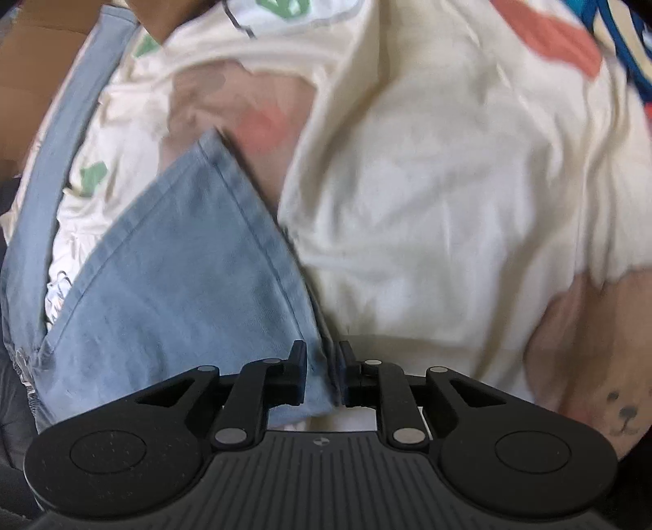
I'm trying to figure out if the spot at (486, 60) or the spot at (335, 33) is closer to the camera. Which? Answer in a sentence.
The spot at (486, 60) is closer.
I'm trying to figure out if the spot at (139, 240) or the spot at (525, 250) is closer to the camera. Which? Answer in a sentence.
The spot at (525, 250) is closer.
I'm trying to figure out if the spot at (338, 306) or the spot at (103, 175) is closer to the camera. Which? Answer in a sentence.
The spot at (338, 306) is closer.
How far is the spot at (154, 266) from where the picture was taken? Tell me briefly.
22.1 centimeters from the camera.
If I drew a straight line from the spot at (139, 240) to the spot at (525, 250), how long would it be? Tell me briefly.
Around 28.1 centimeters.
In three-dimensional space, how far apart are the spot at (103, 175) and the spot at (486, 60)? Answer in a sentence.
It comes to 36.8 centimeters.
